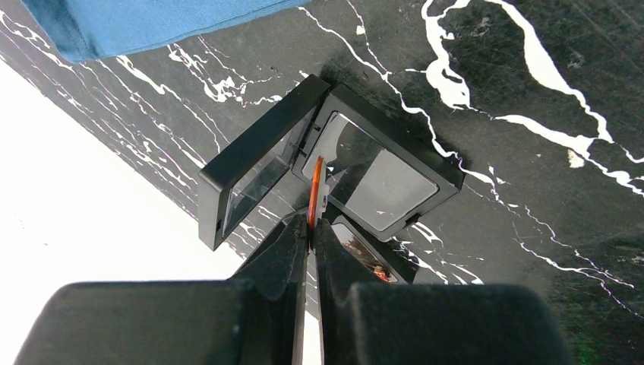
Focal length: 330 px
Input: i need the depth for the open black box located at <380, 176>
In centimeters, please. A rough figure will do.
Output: Approx. 16 centimeters.
